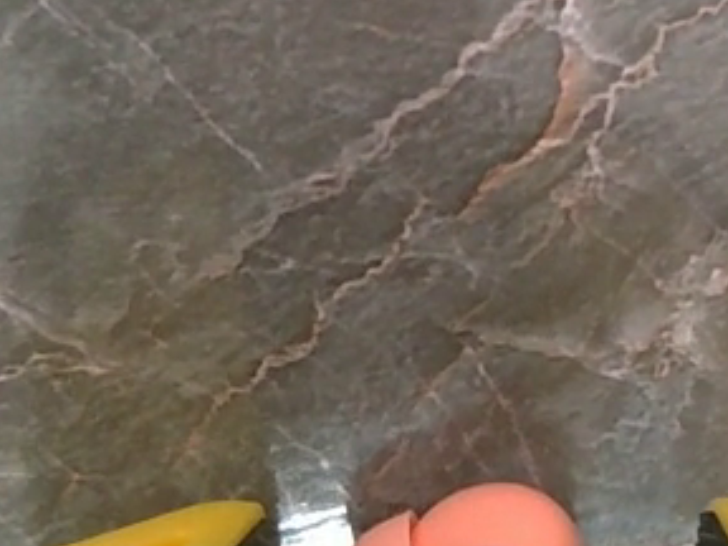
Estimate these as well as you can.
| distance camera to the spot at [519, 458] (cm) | 10 |
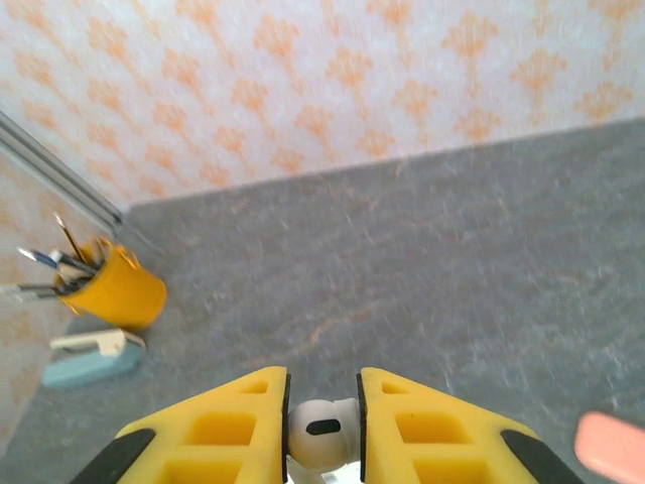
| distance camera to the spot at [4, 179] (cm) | 65 |
